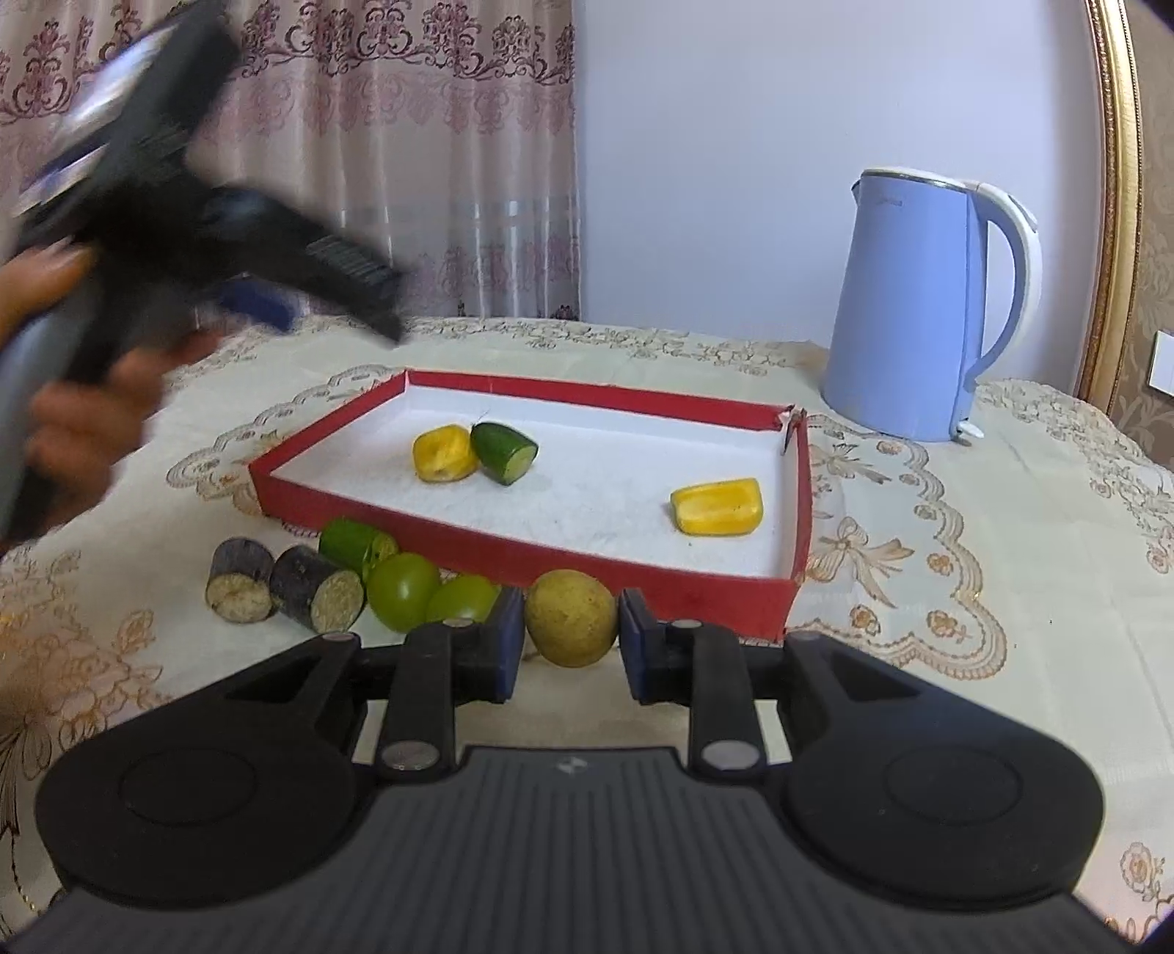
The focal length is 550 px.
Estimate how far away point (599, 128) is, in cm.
123.1
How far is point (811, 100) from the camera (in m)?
0.906
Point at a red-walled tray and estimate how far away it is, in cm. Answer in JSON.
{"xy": [529, 547], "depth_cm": 23.7}
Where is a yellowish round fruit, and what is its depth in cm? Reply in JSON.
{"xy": [574, 618], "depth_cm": 13.1}
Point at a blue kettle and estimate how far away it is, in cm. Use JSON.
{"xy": [925, 310], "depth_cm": 37.2}
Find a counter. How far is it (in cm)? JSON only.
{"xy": [917, 530], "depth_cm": 29.1}
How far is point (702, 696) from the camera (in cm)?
7.1
